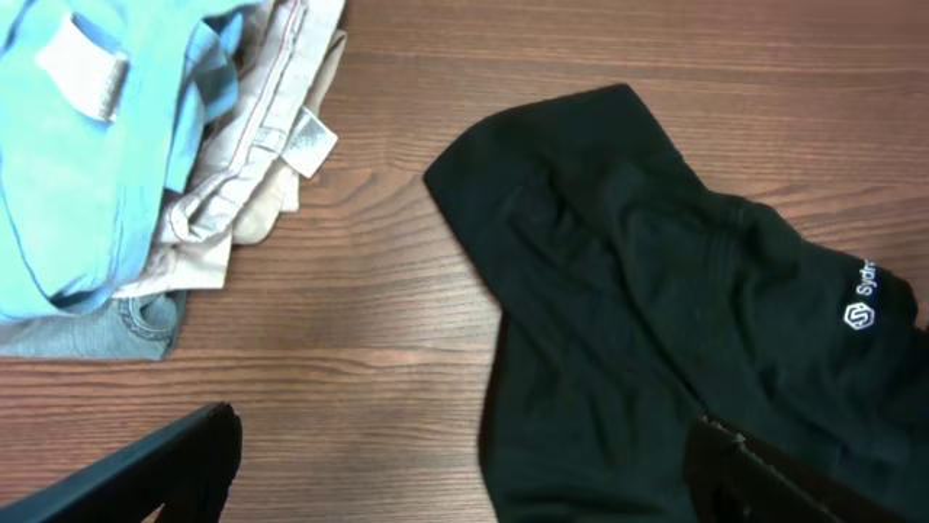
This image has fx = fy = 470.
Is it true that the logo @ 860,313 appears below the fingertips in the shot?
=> no
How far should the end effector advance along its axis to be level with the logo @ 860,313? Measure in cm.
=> 21.8 centimeters
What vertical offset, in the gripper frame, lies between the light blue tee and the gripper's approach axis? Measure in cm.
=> up 2.0 centimeters
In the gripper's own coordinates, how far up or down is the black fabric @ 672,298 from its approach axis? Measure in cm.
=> down 10.0 centimeters
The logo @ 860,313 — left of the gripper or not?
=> no
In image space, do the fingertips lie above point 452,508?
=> yes
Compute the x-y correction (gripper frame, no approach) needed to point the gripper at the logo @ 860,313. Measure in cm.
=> right 28.6 centimeters, down 11.0 centimeters
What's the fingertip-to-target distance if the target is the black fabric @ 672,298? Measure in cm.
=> 28.7 centimeters
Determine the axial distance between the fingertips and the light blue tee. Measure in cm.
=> 12.6 centimeters
